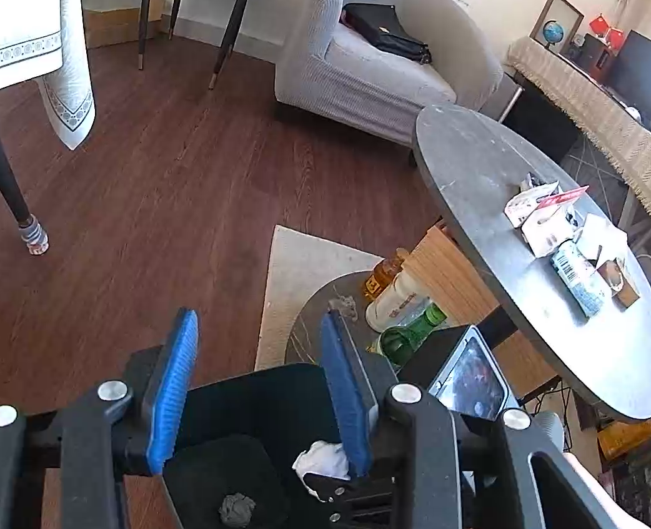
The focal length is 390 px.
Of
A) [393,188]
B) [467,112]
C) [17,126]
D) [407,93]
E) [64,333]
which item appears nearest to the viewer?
[467,112]

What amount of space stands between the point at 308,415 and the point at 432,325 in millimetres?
199

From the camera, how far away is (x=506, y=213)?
0.339 metres

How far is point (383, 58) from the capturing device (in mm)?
1113

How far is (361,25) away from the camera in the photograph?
1.226 m

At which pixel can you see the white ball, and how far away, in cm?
(322, 461), 27.4 cm

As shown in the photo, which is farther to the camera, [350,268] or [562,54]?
[562,54]

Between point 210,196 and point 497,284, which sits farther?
point 210,196

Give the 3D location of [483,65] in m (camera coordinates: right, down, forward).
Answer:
(0.564, -0.638, 1.095)

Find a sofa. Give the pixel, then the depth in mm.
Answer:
(375, 70), 1087 mm

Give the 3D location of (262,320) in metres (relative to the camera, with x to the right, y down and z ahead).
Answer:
(-0.128, 0.115, 0.780)

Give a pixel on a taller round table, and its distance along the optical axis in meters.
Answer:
[482, 170], 0.381 meters

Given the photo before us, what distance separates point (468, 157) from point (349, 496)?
0.342 meters

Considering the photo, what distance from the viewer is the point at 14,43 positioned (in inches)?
10.13

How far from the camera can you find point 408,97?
1156mm

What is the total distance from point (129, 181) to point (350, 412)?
3.075 ft

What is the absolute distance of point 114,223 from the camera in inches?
29.83

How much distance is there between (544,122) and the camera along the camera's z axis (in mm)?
1557

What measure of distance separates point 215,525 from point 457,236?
21.47 inches

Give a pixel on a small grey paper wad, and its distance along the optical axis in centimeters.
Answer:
(236,509), 49.5 centimeters

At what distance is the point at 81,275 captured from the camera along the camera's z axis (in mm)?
653
